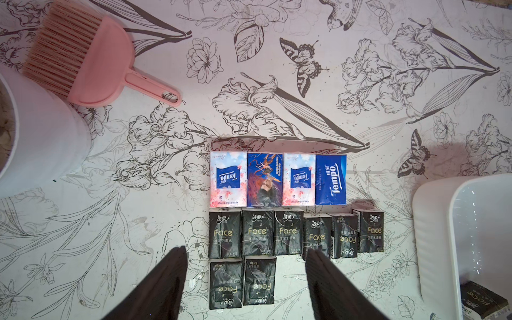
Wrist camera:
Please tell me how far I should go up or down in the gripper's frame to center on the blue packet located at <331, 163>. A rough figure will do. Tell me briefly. It's 44mm down in the gripper's frame.
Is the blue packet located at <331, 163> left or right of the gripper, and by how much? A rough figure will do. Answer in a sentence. Measured left/right from the fingertips, the blue packet located at <331, 163> sits 125mm to the right.
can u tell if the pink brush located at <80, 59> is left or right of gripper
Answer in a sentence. Measured against the claw, the pink brush located at <80, 59> lies left.
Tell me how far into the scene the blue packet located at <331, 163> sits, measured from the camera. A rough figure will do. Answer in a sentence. Seen from the camera, the blue packet located at <331, 163> lies at a depth of 272mm.
